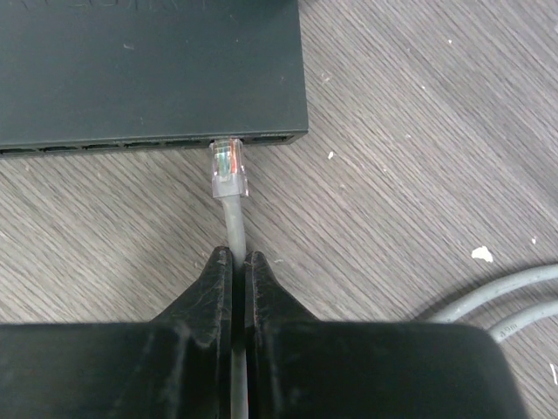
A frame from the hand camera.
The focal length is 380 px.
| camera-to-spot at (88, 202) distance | 5.5 inches |
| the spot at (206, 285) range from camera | 4.0 inches |
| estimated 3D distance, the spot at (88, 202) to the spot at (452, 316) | 6.1 inches |
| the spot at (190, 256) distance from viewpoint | 5.8 inches |
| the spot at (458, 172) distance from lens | 6.9 inches |
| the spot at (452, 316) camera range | 6.4 inches |
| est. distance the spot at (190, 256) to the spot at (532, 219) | 6.2 inches |
